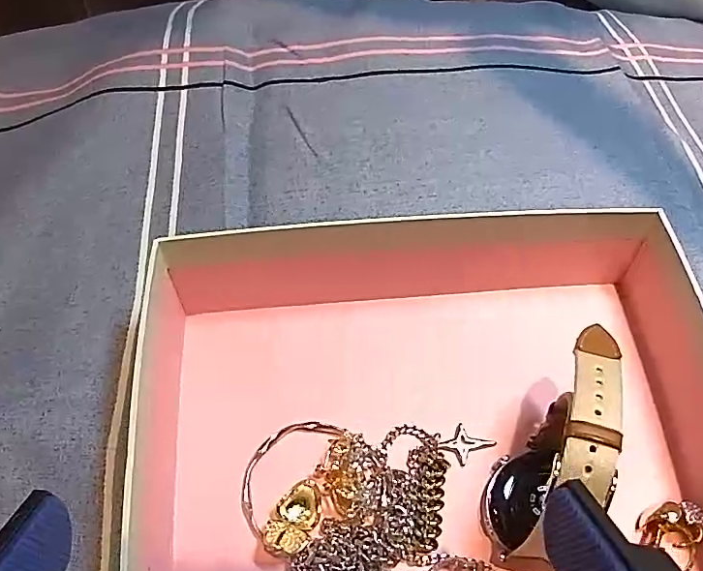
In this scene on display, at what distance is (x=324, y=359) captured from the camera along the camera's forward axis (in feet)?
0.76

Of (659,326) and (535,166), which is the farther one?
(535,166)

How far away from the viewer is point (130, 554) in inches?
5.59

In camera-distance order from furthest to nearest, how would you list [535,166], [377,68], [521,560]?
[377,68] → [535,166] → [521,560]

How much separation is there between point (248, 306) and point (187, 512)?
87 mm

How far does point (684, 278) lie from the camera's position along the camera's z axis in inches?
7.82

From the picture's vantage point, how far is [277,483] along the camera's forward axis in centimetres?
20.0

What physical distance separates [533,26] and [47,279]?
1.108 feet

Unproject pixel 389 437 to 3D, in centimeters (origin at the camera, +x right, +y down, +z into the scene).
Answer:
(1.4, 5.5, 21.0)

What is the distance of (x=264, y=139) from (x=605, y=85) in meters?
0.21

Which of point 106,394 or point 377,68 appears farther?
point 377,68

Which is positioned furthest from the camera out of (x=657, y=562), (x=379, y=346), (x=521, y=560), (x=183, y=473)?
(x=379, y=346)

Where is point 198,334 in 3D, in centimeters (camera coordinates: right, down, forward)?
(-6.2, 2.0, 23.6)

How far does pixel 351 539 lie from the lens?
0.19 metres

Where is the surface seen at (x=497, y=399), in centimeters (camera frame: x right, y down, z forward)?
(5.6, 4.3, 22.1)

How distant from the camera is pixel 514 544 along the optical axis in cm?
18.0

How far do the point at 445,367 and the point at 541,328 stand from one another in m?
0.05

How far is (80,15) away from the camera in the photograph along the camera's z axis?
2.920 feet

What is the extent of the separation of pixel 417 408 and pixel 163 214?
152 mm

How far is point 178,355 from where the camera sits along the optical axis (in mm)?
222

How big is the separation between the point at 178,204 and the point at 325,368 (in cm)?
11.5

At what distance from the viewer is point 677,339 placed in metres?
0.21

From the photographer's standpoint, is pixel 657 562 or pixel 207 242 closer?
pixel 657 562
